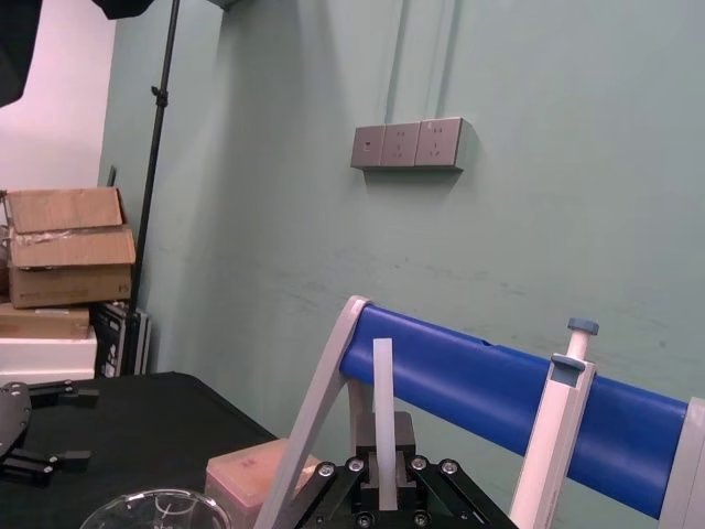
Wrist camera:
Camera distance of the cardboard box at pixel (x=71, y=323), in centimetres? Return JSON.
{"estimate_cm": 164.1}

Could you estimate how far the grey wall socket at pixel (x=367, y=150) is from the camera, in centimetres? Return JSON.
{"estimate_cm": 93.1}

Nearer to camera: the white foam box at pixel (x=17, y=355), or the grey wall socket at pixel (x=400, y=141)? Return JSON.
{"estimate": "grey wall socket"}

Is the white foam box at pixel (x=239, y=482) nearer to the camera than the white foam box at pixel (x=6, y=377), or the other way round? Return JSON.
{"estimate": "white foam box at pixel (x=239, y=482)"}

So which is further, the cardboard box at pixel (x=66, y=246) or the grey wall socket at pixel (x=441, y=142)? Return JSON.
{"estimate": "cardboard box"}

